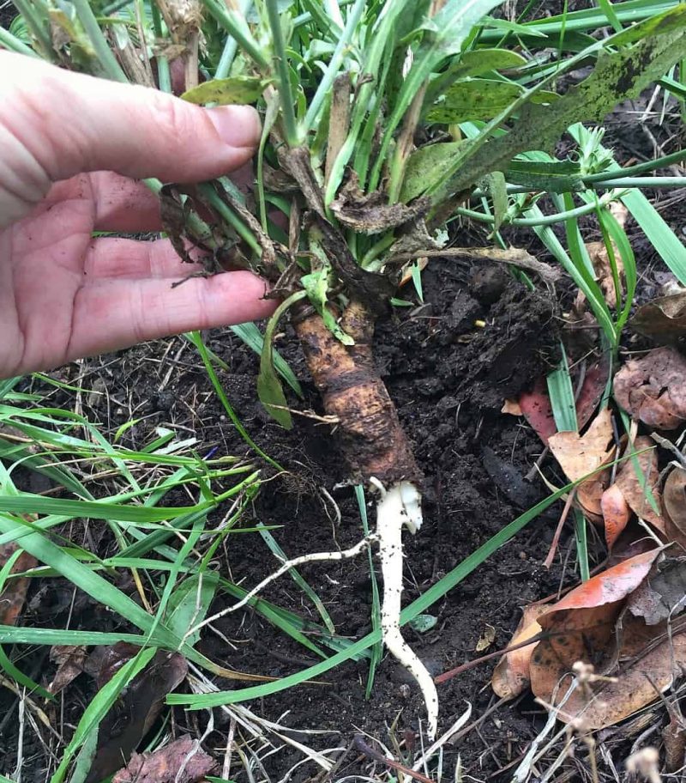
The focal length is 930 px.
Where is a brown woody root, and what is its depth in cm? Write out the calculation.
Location: (357, 397)
Edge pixels: (315, 312), (394, 482)
Span in the image = √((394 - 315)² + (482 - 312)²) = 187 px
True span ≈ 5.7 cm
Distance = focal length × true span / span in the image = 930 × 5.7 / 187 = 28.3 cm
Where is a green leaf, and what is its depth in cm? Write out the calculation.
Location: (376, 635)
Edge pixels: (190, 707), (571, 484)
Span in the image = √((571 - 190)² + (707 - 484)²) = 441 px
True span ≈ 13.4 cm
Distance = focal length × true span / span in the image = 930 × 13.4 / 441 = 28.3 cm
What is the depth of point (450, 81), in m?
0.27
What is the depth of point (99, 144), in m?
0.25
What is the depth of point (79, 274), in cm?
31.2
